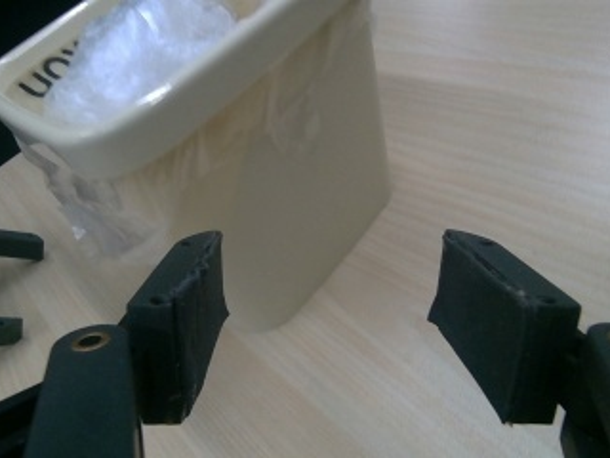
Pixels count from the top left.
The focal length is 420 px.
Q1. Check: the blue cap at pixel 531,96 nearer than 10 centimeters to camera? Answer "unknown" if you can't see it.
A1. unknown

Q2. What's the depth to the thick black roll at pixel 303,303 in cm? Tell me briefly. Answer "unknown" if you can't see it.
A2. unknown

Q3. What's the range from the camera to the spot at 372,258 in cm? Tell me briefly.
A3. 24.6 centimeters.

